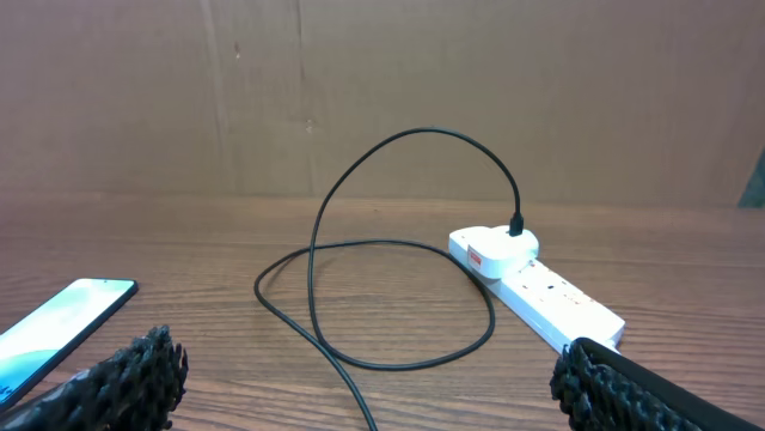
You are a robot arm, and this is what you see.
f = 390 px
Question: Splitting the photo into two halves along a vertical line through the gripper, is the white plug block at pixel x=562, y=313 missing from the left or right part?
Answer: left

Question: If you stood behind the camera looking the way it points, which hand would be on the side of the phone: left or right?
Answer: left

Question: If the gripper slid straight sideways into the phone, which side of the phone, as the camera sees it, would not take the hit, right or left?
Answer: left

